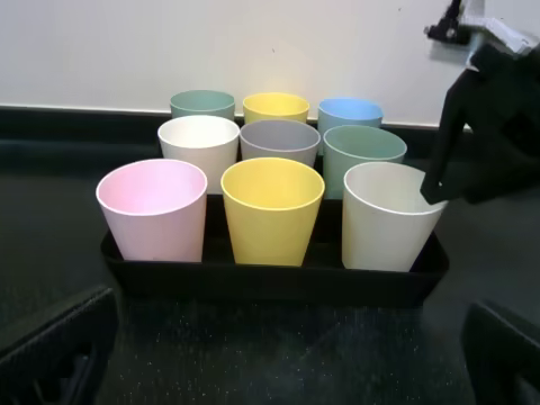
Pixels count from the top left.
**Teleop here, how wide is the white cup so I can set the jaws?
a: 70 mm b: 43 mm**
a

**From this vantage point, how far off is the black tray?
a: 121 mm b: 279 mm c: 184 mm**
b

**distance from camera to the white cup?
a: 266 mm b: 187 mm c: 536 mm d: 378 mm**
a

